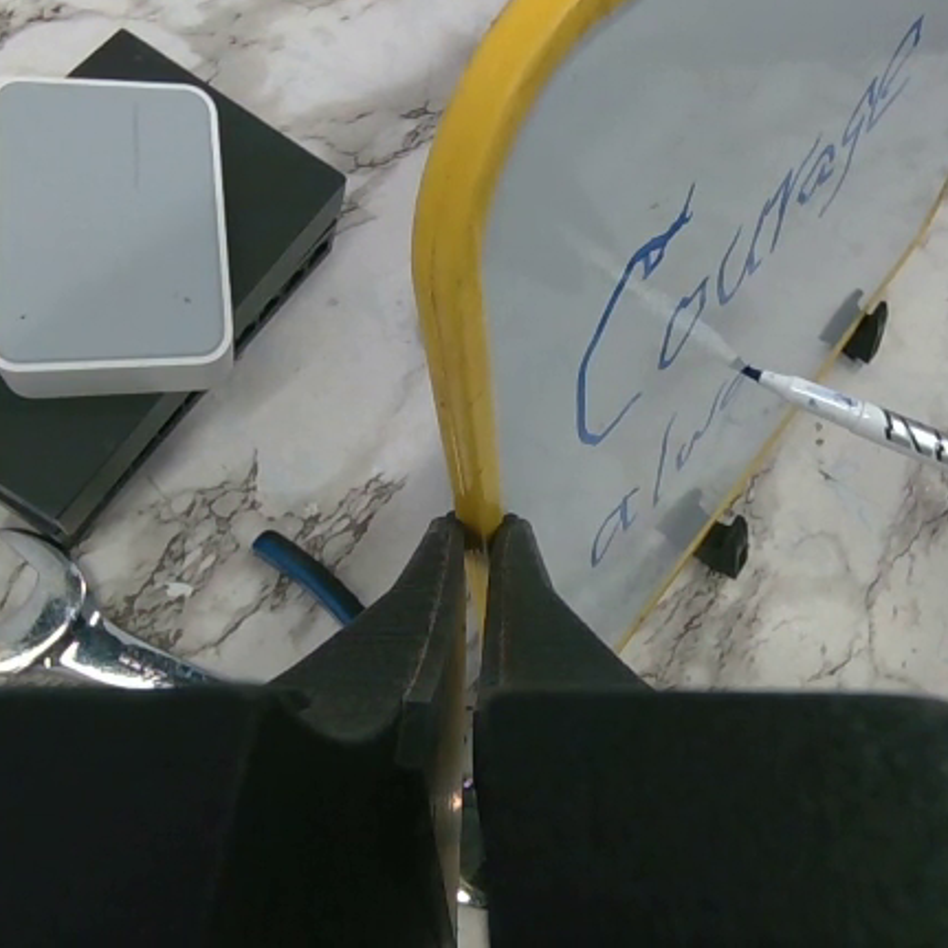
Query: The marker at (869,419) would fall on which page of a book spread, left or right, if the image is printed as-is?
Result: right
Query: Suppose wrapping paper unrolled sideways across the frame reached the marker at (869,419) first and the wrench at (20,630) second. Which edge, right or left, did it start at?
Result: right
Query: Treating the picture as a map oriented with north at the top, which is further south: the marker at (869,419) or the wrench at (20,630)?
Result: the wrench
